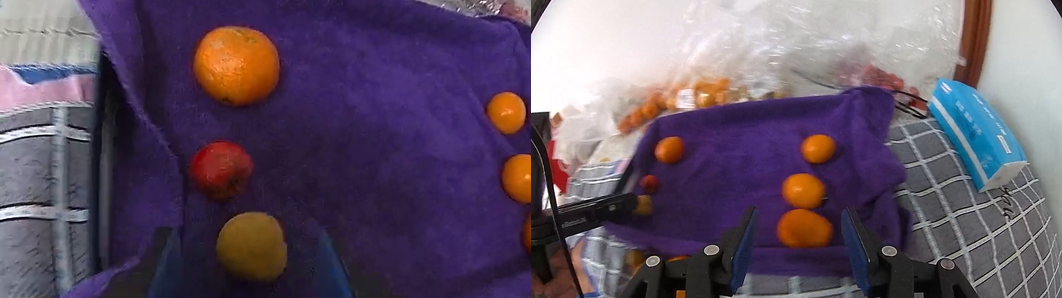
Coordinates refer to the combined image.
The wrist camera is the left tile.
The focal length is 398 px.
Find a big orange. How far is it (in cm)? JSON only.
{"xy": [235, 65], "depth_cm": 18.0}
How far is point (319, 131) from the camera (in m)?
0.206
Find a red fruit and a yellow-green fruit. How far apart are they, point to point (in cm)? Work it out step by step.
Red fruit: pixel (221, 169), depth ≈ 15.7 cm
Yellow-green fruit: pixel (252, 246), depth ≈ 14.2 cm
Offset across the image ≈ 3.0 cm
Depth offset = 15.7 - 14.2 = 1.5 cm
Straight-line distance = √(offset across the image² + depth offset²) = √(3.0² + 1.5²) = 3.4 cm
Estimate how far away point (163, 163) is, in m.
0.162
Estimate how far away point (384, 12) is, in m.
0.259
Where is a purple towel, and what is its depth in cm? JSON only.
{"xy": [373, 77], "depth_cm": 24.5}
